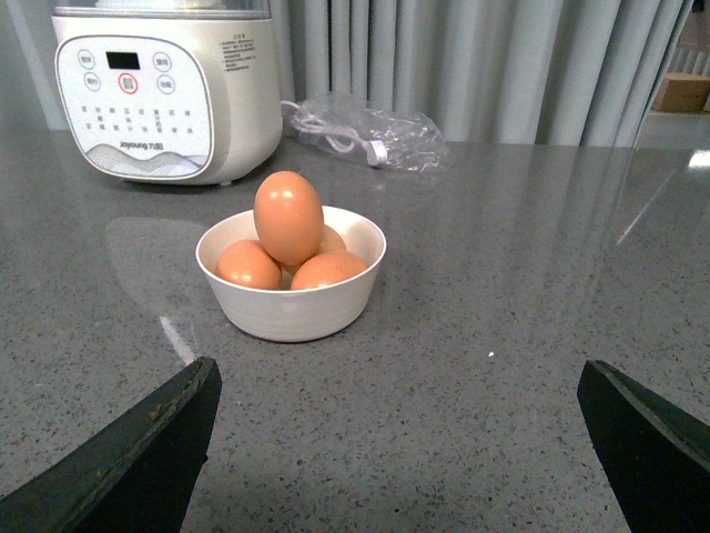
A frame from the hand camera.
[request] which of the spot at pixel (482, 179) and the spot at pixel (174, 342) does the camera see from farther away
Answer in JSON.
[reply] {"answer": "spot at pixel (482, 179)"}
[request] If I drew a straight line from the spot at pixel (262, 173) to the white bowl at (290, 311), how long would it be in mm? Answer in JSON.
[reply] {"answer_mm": 336}
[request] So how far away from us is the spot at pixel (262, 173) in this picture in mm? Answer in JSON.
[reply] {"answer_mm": 538}
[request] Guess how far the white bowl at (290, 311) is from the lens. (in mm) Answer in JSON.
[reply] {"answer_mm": 243}
